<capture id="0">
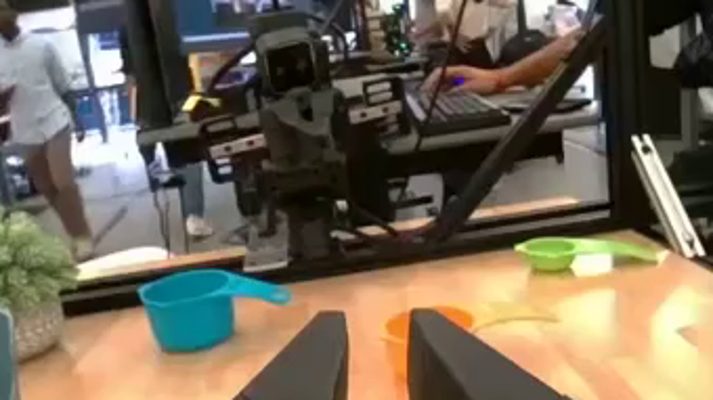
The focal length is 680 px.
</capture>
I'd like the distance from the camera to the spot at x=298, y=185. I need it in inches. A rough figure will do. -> 29 inches.
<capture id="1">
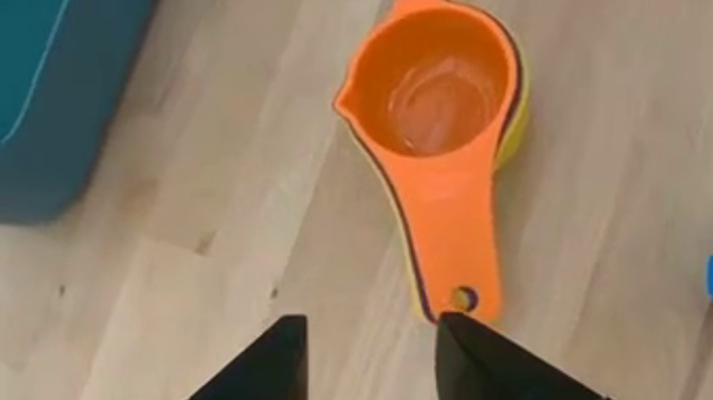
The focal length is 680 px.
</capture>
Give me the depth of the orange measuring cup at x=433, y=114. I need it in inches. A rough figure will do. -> 13 inches.
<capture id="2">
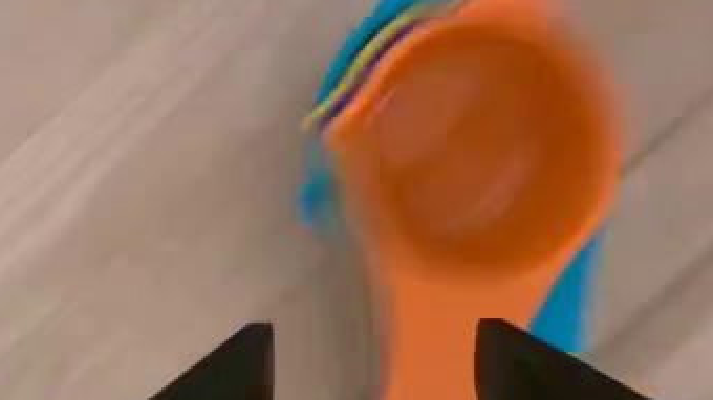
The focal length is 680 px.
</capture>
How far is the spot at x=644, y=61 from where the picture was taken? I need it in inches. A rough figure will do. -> 10 inches.
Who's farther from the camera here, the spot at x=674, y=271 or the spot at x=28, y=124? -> The spot at x=674, y=271.
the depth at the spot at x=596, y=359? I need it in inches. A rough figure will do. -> 10 inches.
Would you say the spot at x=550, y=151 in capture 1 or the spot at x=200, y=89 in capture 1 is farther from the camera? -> The spot at x=200, y=89 in capture 1.
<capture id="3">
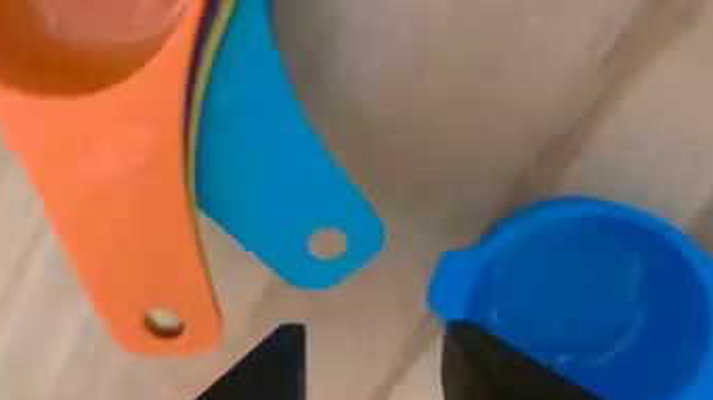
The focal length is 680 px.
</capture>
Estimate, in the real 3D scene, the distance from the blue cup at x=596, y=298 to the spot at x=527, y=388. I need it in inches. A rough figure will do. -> 5 inches.
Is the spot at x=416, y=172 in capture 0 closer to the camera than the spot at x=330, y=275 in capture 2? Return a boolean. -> False
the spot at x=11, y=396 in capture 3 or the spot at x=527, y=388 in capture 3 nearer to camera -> The spot at x=527, y=388 in capture 3.
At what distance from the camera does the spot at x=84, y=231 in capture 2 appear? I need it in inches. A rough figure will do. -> 9 inches.
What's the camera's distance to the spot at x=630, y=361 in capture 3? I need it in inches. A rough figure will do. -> 7 inches.
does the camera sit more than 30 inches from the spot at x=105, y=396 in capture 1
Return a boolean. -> False
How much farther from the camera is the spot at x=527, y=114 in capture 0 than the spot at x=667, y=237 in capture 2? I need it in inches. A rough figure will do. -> 21 inches.
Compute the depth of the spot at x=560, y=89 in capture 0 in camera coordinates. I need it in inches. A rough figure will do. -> 30 inches.
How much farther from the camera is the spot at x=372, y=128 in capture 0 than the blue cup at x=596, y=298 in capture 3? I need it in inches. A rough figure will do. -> 18 inches.
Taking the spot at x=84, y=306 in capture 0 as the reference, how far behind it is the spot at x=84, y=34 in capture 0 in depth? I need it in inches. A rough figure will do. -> 148 inches.
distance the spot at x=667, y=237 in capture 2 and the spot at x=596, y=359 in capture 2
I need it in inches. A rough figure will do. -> 2 inches.
